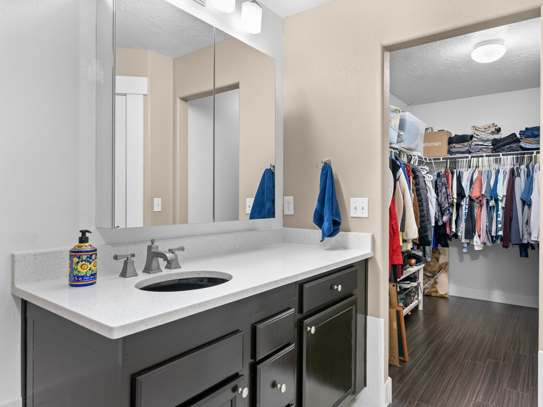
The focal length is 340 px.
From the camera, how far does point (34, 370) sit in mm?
1186

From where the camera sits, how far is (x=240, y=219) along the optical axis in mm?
2009

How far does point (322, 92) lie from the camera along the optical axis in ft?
7.36

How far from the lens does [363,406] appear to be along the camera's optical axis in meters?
2.00

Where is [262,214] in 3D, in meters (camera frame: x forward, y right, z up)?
(2.14, -0.05, -0.07)

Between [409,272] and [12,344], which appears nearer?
[12,344]

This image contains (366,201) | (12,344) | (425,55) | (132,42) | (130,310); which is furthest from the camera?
(425,55)

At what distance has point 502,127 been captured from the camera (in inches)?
160

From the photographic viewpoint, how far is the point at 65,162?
133 centimetres

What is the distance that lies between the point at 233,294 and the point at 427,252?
2.84 meters

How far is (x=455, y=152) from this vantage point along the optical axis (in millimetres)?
4069

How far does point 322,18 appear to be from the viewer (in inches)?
88.0

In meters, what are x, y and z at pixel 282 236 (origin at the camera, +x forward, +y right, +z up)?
(2.40, 0.08, -0.23)

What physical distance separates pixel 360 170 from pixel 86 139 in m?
1.46

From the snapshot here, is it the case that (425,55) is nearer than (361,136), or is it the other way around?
(361,136)

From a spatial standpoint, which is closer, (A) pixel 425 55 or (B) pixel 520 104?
(A) pixel 425 55

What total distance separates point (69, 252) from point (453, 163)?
429 centimetres

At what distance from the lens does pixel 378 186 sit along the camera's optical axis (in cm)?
199

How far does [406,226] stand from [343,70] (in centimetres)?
129

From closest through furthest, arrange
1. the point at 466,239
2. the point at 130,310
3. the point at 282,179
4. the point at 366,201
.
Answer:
1. the point at 130,310
2. the point at 366,201
3. the point at 282,179
4. the point at 466,239

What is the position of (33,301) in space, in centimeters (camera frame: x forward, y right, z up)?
(111, -75, -31)

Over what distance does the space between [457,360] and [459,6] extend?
96.7 inches

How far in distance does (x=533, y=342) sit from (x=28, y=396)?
11.9 ft
